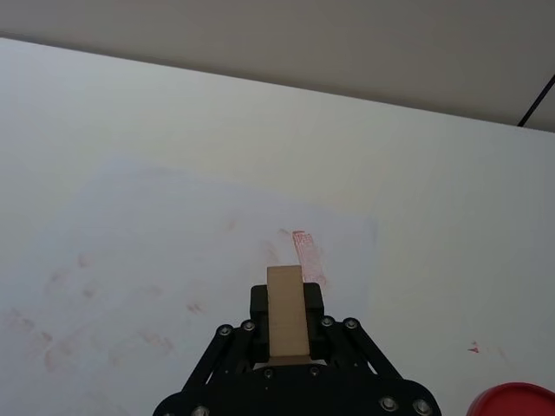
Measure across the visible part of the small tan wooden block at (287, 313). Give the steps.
True size: about 1.6 cm
Endpoints: (269, 315), (305, 313)
Size in the image = sqrt((305 - 269)^2 + (315 - 313)^2) = 36 px
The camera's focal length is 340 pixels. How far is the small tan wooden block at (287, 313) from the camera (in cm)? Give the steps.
Distance from the camera = focal length * true size / size in the image = 340 * 1.6 / 36 = 15.1 cm
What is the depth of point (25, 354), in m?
0.18
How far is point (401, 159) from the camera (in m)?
0.28
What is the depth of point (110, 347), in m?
0.18
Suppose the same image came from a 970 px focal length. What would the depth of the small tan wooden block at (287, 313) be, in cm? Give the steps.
Distance from the camera = focal length * true size / size in the image = 970 * 1.6 / 36 = 43.1 cm
